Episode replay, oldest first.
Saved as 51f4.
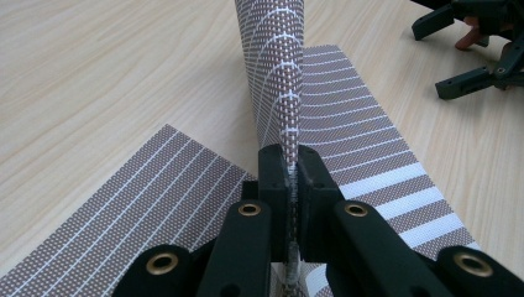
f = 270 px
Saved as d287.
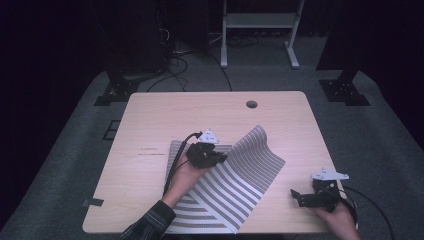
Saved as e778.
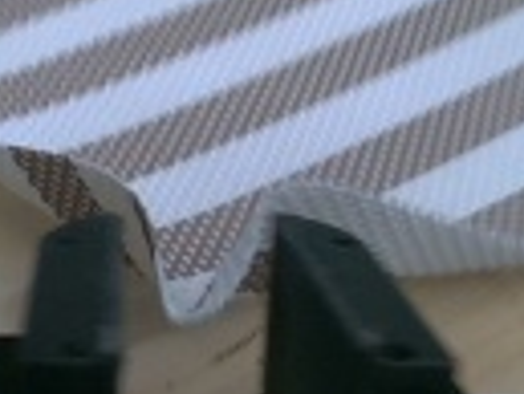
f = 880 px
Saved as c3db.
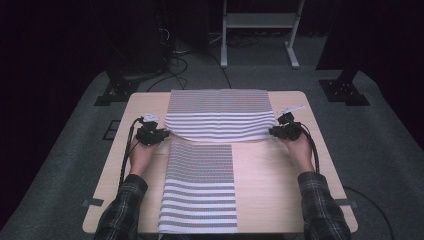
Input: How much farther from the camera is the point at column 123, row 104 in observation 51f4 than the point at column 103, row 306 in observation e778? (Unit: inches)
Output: 5.6 in
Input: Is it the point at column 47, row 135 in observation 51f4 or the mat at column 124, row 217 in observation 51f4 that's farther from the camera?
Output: the point at column 47, row 135 in observation 51f4
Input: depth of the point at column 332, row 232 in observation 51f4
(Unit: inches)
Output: 3.0 in
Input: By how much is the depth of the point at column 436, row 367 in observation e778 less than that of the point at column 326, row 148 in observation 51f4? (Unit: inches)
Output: 5.7 in
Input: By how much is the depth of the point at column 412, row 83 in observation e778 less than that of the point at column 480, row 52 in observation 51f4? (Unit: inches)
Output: 5.6 in
